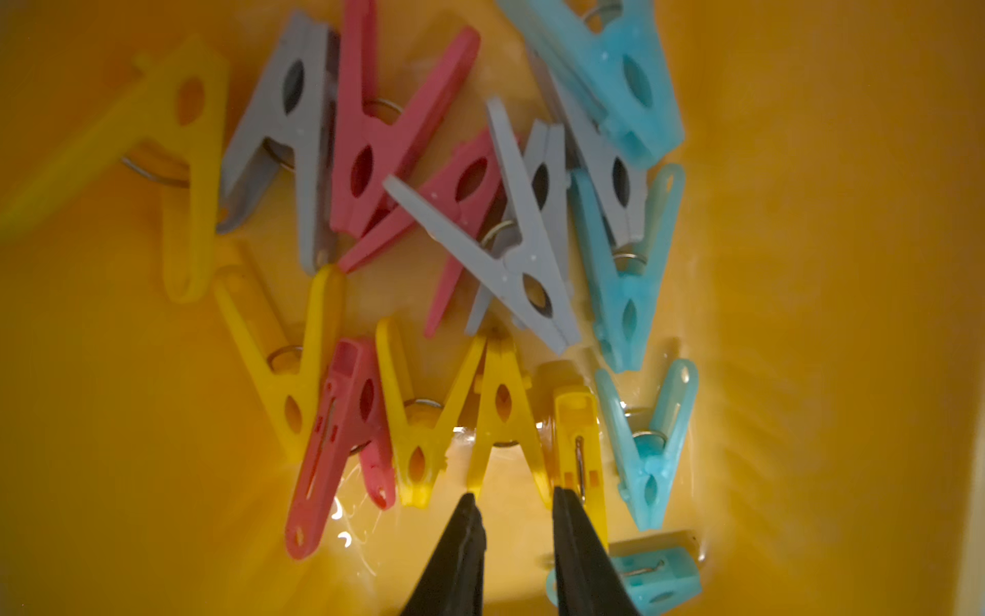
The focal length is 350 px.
How far must the fingertips go to be at the yellow clothespin at pixel (x=503, y=421)?
=> about 0.8 in
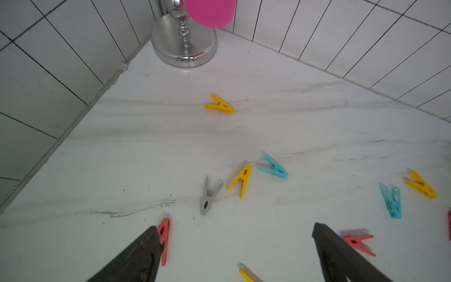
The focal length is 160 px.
How far must the fingertips go to be at the grey clothespin at pixel (x=208, y=196)?
=> about 6.6 in
